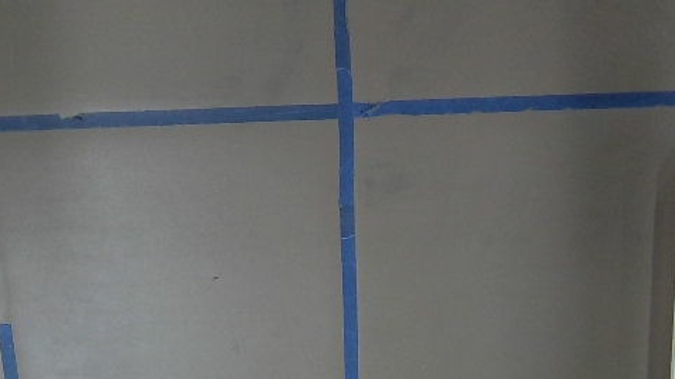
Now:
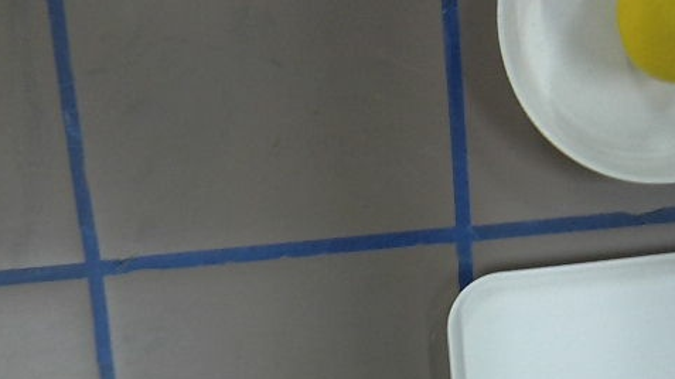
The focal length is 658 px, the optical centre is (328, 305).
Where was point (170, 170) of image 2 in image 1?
[431, 17]
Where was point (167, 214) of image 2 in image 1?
[423, 60]
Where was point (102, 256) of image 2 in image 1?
[354, 99]
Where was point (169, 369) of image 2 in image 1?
[406, 214]
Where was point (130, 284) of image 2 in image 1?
[380, 129]
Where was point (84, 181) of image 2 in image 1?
[347, 23]
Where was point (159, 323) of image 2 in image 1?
[402, 168]
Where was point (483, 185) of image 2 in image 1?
out of view
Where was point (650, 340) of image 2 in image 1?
out of view
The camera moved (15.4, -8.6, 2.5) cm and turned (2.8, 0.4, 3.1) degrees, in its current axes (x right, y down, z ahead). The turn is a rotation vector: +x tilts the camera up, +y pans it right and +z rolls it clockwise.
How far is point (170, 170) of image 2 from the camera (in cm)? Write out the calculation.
In image 1: (431, 17)
Lens distortion: small
With the camera's turn undone = (431, 17) rotated by (-2.8, -0.4, -3.1) degrees = (410, 50)
Disparity in x = 410 - 170 = 240 px
Pixels from centre = 410 - 328 = 82 px
Depth = (focal length × move right - pixels from centre × move ahead) / disparity = (658 × 15.4 - 82 × 2.5) / 240 = (10133.2 - 205) / 240 = 9928.2 / 240 = 41.4 cm
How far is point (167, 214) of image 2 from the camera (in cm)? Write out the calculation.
In image 1: (423, 60)
Lens distortion: small
With the camera's turn undone = (423, 60) rotated by (-2.8, -0.4, -3.1) degrees = (404, 92)
Disparity in x = 404 - 167 = 237 px
Pixels from centre = 404 - 328 = 76 px
Depth = (focal length × move right - pixels from centre × move ahead) / disparity = (658 × 15.4 - 76 × 2.5) / 237 = (10133.2 - 190) / 237 = 9943.2 / 237 = 42.0 cm
